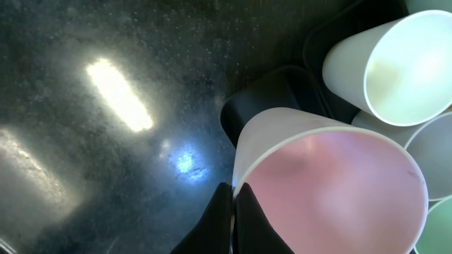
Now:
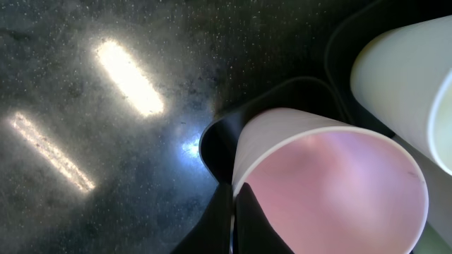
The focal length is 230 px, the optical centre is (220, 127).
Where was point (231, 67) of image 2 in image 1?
[237, 63]
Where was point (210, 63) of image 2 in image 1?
[222, 60]
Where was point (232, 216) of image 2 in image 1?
on the gripper
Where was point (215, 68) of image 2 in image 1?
[225, 64]
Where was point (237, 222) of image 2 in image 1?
on the gripper
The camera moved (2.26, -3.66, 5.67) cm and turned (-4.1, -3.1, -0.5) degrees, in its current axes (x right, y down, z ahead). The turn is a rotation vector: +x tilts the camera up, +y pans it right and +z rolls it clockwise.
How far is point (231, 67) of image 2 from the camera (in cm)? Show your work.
In image 1: (237, 63)
Lens distortion: small
Without the rotation = (237, 63) rotated by (4.1, 3.1, 0.5) degrees = (251, 45)
Shift in y = 45 - 67 = -22 px
Pixels from centre = 45 - 127 = -82 px
Depth = (focal length * move down - pixels from centre * move ahead) / shift = (230 * (-3.66) - (-82) * 5.67) / (-22) = (-841.8 - (-464.94)) / (-22) = -376.86 / (-22) = 17.1 cm
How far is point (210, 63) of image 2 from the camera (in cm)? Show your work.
In image 1: (222, 60)
Lens distortion: small
Without the rotation = (222, 60) rotated by (4.1, 3.1, 0.5) degrees = (235, 42)
Shift in x = 235 - 210 = 25 px
Pixels from centre = 235 - 220 = 15 px
Depth = (focal length * move right - pixels from centre * move ahead) / shift = (230 * 2.26 - 15 * 5.67) / 25 = (519.8 - 85.05) / 25 = 434.75 / 25 = 17.4 cm
